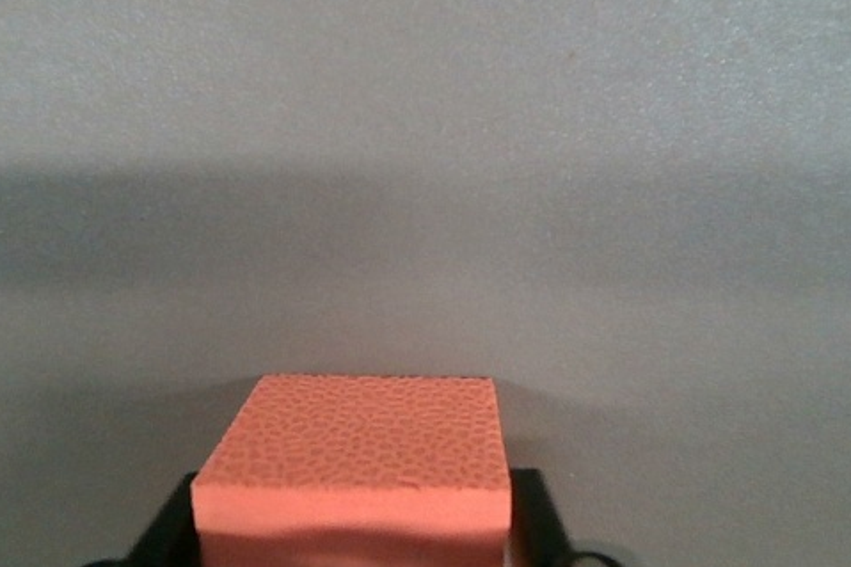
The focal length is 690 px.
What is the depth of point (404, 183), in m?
0.16
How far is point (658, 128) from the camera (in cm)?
15.7
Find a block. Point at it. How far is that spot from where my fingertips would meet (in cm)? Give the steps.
Where the fingertips would meet: at (364, 496), depth ~ 16.4 cm
Block: at (352, 496), depth ~ 12.3 cm
Forward = object depth - fingertip depth = 12.3 - 16.4 = -4.1 cm
Right of the fingertips ~ 0.1 cm
Down from the fingertips ~ -1.5 cm
Total distance = sqrt(forward**2 + right**2 + down**2) = sqrt((-4.1)**2 + 0.1**2 + (-1.5)**2) = 4.4 cm
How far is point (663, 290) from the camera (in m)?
0.16
